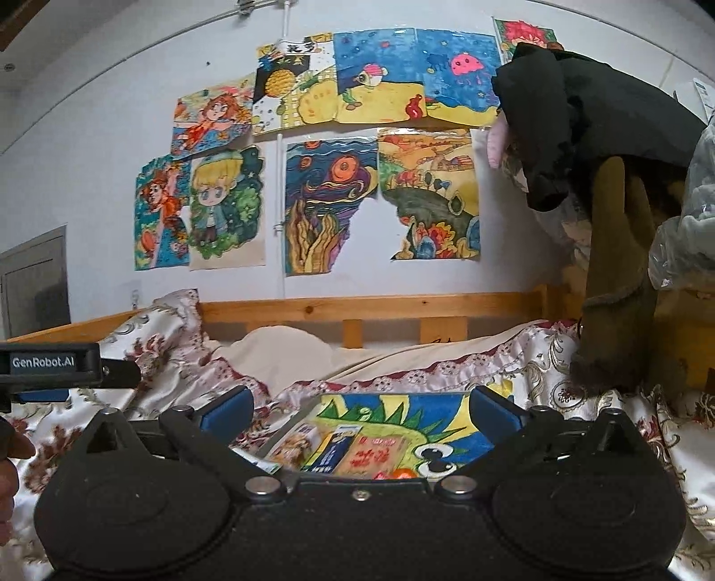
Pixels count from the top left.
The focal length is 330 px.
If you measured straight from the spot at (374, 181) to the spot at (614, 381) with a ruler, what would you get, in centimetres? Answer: 72.7 centimetres
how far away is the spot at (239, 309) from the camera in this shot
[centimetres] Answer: 85.8 centimetres
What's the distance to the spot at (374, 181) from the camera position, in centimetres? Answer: 84.6 centimetres
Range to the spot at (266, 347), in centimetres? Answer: 76.0 centimetres
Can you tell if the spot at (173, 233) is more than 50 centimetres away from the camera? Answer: yep
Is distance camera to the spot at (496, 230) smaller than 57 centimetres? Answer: nope
